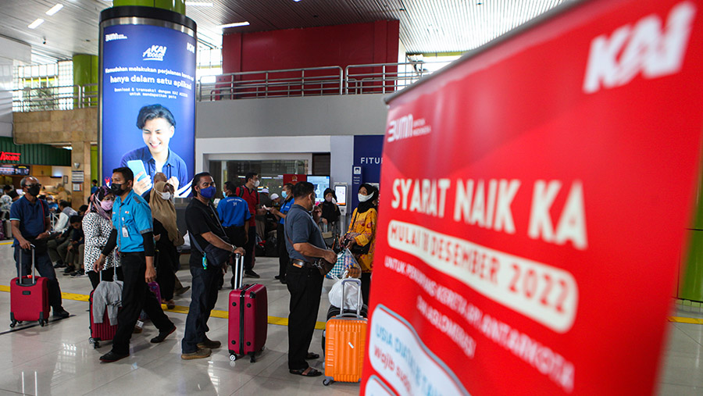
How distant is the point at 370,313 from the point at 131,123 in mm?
7552

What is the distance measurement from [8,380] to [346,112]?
32.5 ft

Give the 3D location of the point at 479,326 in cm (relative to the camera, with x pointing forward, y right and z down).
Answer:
(103, 29, 30)

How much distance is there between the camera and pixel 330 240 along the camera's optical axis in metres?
10.4

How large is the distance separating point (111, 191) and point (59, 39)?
1872 centimetres

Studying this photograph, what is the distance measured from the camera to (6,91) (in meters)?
17.6

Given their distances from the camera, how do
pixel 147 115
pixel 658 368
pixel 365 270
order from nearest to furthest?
pixel 658 368 < pixel 365 270 < pixel 147 115

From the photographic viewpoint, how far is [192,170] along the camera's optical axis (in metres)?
8.66

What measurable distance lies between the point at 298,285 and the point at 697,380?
3.70 metres

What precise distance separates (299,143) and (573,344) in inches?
491

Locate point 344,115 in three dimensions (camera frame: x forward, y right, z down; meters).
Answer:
(12.47, -0.19, -2.30)

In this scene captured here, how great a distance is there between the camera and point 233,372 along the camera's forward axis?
3.98m

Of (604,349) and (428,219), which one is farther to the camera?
(428,219)

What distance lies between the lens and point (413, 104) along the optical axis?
4.92 feet

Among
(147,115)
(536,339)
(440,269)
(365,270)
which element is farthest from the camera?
(147,115)

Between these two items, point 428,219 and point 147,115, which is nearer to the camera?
point 428,219

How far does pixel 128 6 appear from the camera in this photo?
7738 millimetres

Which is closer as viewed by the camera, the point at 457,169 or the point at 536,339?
the point at 536,339

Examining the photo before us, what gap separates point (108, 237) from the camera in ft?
15.8

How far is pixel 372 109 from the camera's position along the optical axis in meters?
12.2

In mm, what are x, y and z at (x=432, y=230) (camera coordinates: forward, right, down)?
(1292, 235, 95)

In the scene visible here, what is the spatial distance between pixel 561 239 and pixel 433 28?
17213 mm

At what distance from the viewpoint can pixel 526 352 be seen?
871 millimetres
